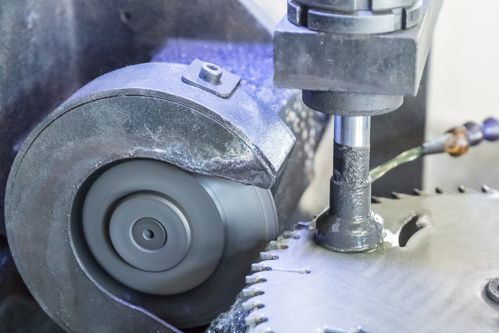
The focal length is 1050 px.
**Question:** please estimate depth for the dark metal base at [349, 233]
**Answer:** 59.6 cm

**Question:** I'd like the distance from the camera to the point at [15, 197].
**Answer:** 59.5 cm

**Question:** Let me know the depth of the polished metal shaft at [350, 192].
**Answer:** 59.1 cm

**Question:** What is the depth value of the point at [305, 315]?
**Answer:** 54.6 cm

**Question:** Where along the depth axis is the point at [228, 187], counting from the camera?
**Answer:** 60.4 cm

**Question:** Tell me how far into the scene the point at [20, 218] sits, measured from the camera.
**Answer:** 59.8 cm

